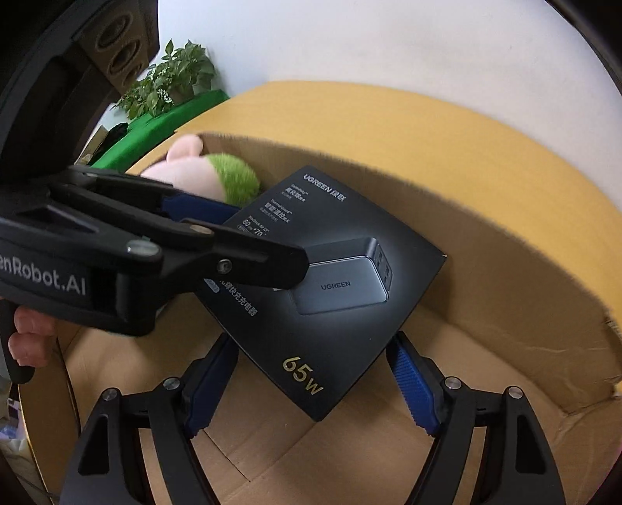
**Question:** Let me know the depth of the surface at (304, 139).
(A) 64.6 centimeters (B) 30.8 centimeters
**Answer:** (B) 30.8 centimeters

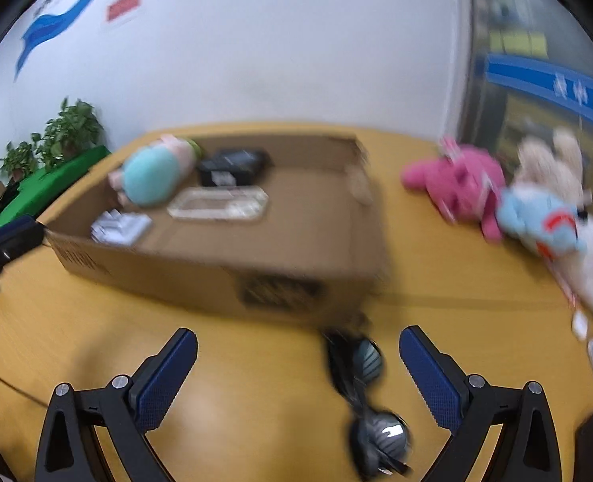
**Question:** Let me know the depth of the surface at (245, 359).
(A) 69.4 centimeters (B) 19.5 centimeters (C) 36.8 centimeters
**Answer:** (B) 19.5 centimeters

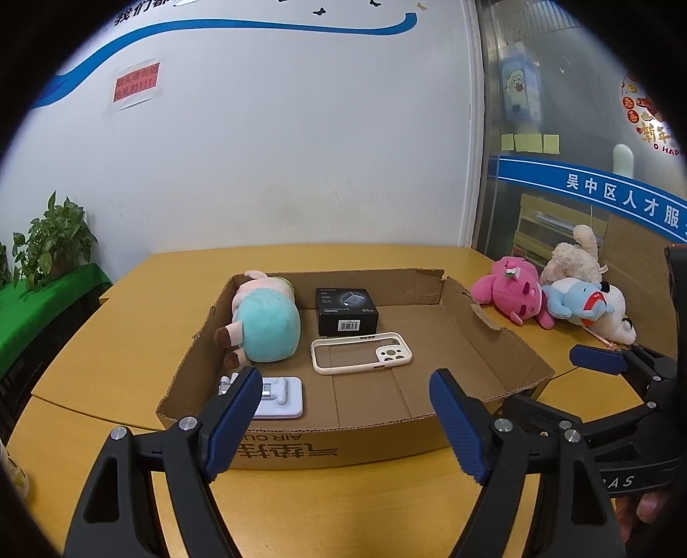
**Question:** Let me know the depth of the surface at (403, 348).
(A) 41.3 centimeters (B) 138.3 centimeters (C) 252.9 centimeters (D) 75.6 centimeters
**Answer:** (A) 41.3 centimeters

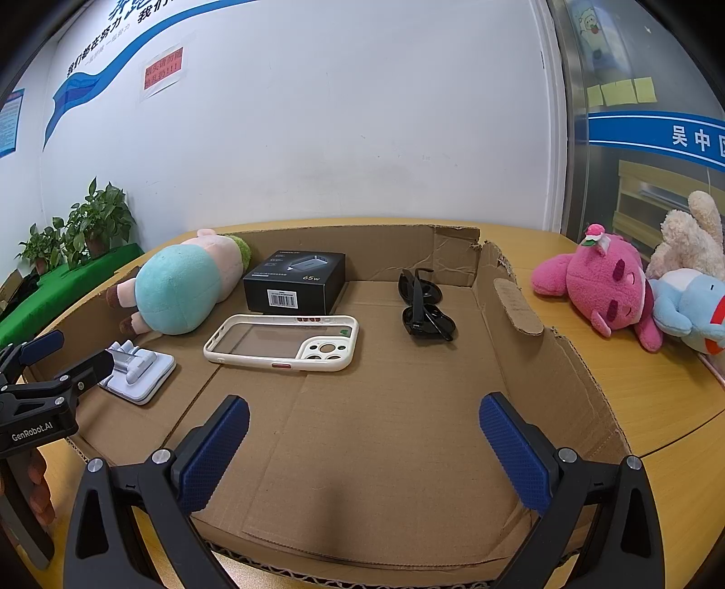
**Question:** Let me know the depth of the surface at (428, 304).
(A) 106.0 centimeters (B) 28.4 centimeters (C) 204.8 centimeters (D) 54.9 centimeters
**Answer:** (B) 28.4 centimeters

